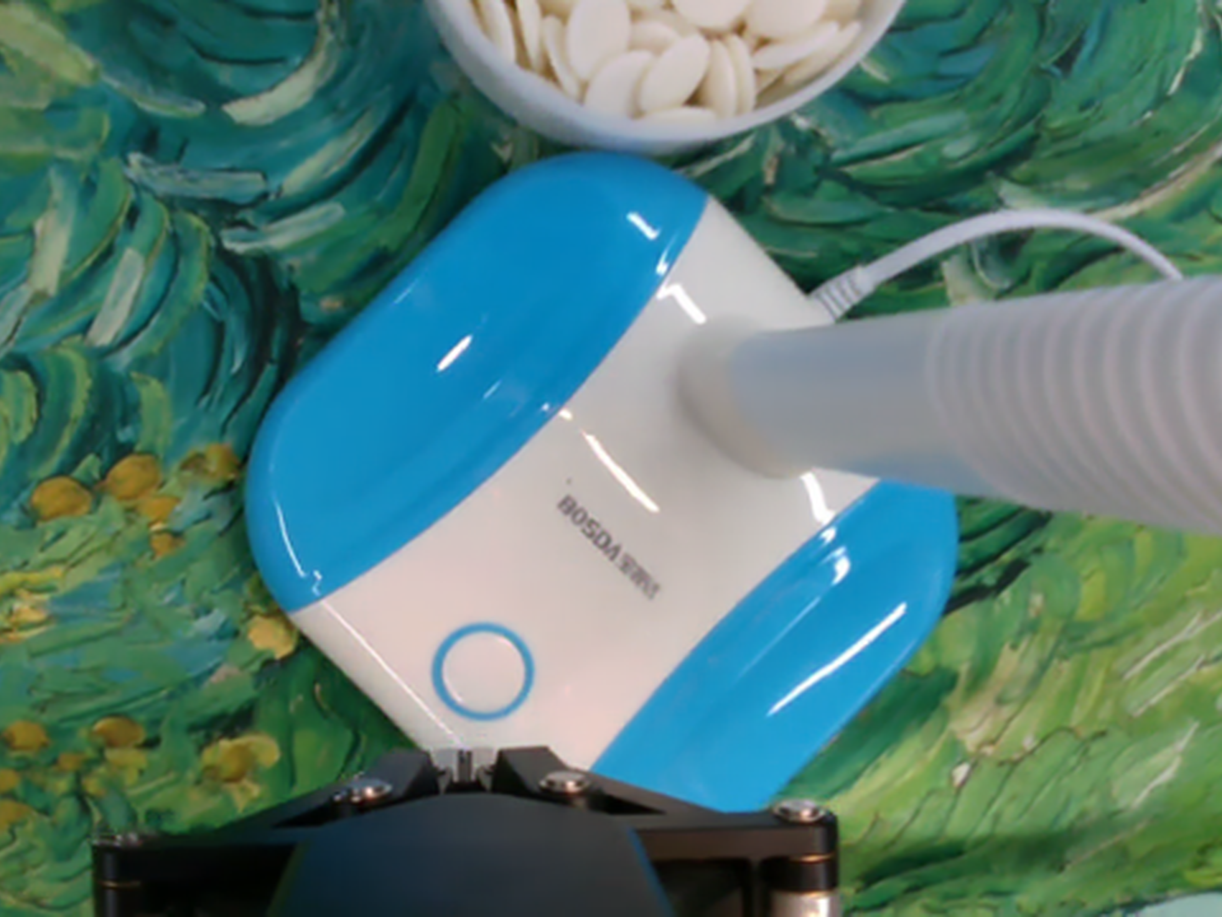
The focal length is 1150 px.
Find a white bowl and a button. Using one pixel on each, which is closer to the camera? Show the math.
White bowl: pixel (525, 75), depth ≈ 27.3 cm
Button: pixel (482, 676), depth ≈ 30.4 cm
Compare the depths: 27.3 < 30.4
Closer: white bowl
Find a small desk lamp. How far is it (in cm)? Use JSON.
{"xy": [568, 485], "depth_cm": 30.1}
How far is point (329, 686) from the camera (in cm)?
32.9
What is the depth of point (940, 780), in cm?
34.2
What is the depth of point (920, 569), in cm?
31.3
